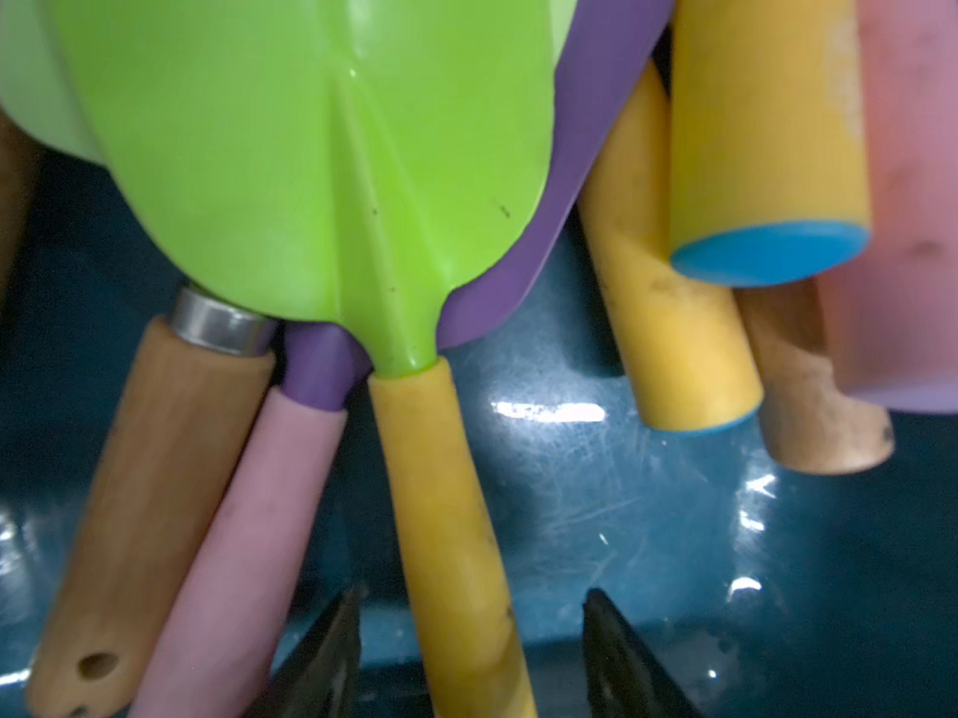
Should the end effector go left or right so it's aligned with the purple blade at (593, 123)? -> Right.
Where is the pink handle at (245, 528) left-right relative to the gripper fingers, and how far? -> Left by 4.7 centimetres.
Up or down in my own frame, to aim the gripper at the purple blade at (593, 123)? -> Up.
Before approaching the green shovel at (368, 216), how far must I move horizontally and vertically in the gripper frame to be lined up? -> Left by 1.9 centimetres / up by 7.6 centimetres.
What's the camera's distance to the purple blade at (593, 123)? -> 7.7 centimetres.
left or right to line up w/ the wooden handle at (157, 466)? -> Left.
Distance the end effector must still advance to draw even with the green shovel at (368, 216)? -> 1.0 centimetres.
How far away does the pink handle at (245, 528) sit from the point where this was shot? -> 8.1 centimetres.
